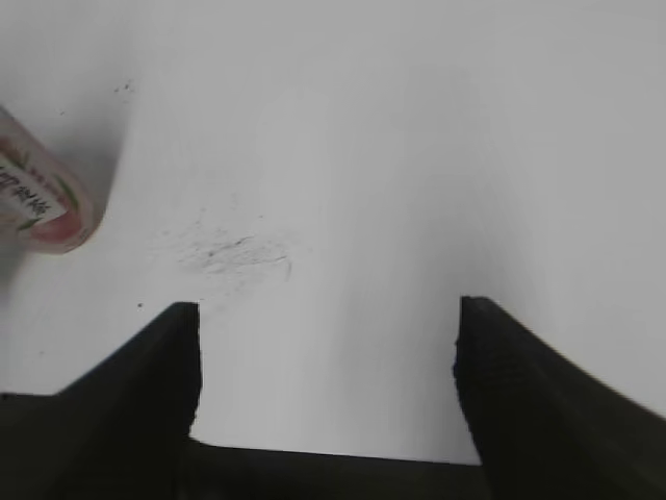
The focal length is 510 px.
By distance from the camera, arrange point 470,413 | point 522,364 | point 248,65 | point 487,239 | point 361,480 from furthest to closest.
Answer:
point 248,65, point 487,239, point 361,480, point 470,413, point 522,364

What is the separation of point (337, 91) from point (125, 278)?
223mm

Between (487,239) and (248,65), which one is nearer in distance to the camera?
(487,239)

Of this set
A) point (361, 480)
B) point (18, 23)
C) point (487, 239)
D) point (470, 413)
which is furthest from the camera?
point (18, 23)

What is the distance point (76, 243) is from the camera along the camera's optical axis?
383mm

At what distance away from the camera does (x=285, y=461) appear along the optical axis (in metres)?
0.33

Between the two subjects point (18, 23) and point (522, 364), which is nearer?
point (522, 364)

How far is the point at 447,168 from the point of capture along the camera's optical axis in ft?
1.27

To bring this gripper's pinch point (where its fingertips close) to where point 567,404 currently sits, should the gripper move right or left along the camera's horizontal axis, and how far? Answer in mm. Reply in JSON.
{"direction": "right", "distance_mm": 35}

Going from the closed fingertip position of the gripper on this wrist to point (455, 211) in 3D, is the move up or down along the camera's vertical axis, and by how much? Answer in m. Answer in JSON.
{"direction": "up", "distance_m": 0.039}

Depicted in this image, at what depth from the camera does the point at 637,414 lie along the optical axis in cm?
7.4

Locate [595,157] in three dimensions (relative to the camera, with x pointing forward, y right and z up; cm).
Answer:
(38.1, 19.3, 5.4)

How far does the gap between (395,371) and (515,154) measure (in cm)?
18.6

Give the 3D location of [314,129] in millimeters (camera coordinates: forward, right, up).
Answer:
(412, -17, 81)

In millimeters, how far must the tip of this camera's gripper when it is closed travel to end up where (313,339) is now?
233

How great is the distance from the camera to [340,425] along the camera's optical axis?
327 millimetres

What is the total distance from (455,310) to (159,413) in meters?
0.28

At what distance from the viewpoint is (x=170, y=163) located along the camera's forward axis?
41.2 cm

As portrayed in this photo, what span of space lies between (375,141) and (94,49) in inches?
10.76

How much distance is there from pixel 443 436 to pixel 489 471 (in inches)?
9.19

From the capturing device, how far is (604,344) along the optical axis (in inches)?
13.04

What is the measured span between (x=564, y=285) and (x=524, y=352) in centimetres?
28.4

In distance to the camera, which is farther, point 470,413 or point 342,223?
point 342,223

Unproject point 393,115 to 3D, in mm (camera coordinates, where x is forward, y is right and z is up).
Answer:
(411, 47, 93)

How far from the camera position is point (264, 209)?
38.9cm

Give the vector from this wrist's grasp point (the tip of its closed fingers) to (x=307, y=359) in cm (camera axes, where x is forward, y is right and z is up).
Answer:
(22.2, -1.8, -6.2)

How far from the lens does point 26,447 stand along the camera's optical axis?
66 millimetres
